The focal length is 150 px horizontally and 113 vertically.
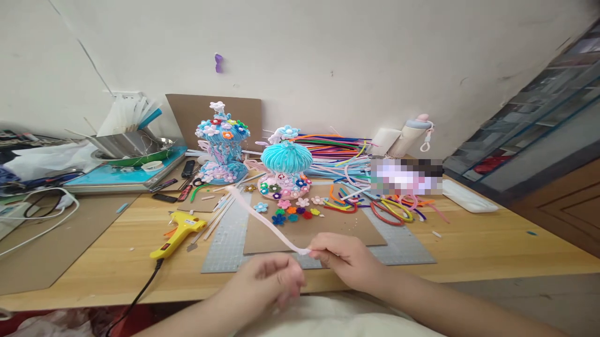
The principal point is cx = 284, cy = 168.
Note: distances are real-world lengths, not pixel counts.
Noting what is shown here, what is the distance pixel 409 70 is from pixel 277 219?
77.6cm

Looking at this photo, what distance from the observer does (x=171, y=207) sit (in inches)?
15.86

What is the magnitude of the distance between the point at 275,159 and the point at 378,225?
0.323m

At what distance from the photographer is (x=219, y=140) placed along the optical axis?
1.232ft

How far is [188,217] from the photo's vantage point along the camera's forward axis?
0.357 metres

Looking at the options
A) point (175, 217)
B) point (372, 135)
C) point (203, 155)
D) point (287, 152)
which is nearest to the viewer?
point (287, 152)

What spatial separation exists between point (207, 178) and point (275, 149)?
0.991ft

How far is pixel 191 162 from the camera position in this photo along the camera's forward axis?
553 millimetres

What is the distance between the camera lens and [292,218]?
0.366m

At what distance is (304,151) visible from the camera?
12.17 inches

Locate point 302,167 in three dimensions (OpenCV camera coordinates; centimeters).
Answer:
(3.5, -0.2, 29.1)

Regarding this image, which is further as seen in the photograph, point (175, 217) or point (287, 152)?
point (175, 217)

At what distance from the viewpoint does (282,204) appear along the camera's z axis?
405mm

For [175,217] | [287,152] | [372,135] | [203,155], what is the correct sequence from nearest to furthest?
[287,152] → [175,217] → [203,155] → [372,135]

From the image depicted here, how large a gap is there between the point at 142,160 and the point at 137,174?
0.072m

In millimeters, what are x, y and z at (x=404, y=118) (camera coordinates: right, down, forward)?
(489, -271, 606)

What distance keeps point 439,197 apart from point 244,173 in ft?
2.046

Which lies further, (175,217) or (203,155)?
(203,155)

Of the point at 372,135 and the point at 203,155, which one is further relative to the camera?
the point at 372,135

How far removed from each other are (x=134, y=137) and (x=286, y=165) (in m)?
0.520

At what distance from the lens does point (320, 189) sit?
18.35 inches

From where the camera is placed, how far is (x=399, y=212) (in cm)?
39.4

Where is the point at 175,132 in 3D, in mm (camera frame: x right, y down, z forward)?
(-410, -178, 562)
